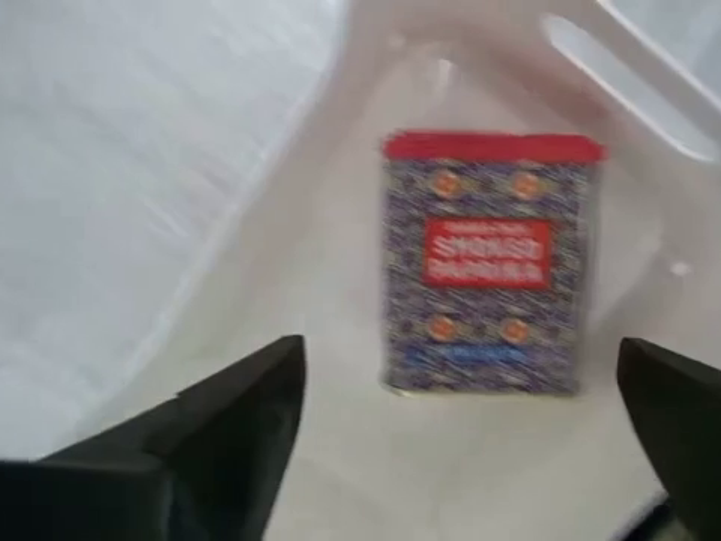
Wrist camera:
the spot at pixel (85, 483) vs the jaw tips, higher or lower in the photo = lower
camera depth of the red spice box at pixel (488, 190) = 13.9 cm
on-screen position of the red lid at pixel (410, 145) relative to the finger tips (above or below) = above
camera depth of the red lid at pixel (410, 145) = 13.8 cm
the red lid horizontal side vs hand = left
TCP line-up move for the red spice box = right: 0.9 cm and up: 2.9 cm
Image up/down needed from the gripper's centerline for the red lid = up
